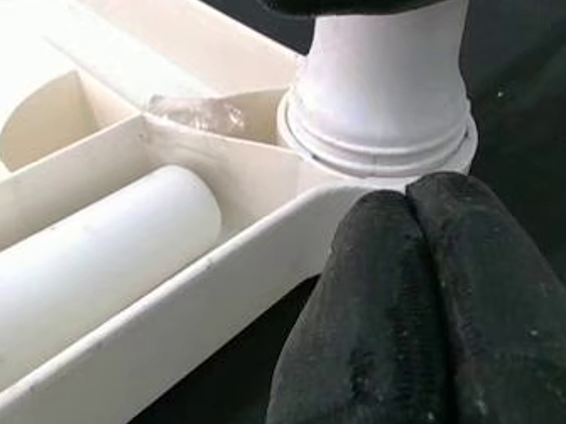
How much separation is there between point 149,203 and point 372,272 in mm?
131

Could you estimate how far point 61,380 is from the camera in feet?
0.509

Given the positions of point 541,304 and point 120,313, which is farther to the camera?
point 120,313

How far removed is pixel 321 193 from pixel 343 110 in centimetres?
2.8

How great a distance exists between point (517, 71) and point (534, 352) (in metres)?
0.281

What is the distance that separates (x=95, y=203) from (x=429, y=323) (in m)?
0.158

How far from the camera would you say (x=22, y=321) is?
0.165 m

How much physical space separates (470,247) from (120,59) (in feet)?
0.843

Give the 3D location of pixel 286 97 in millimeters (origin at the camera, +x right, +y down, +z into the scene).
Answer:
(1, -37, 219)

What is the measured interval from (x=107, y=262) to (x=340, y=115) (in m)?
0.076

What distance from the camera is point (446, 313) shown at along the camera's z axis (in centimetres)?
6.6

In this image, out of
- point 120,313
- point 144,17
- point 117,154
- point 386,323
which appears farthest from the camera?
point 144,17

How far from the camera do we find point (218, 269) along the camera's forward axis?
173 mm

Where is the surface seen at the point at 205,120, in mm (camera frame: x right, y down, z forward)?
(-25, -30, 227)

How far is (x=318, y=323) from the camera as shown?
2.72 inches

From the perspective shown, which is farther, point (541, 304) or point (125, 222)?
point (125, 222)

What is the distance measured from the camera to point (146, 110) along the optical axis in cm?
23.7

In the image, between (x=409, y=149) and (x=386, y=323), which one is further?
(x=409, y=149)

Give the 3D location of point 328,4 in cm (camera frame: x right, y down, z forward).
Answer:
(0.7, -3.5, 11.2)

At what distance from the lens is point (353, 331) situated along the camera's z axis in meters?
0.065

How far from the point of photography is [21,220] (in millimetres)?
198

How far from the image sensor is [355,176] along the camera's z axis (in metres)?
0.201

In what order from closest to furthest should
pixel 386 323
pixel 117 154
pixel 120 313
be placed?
1. pixel 386 323
2. pixel 120 313
3. pixel 117 154
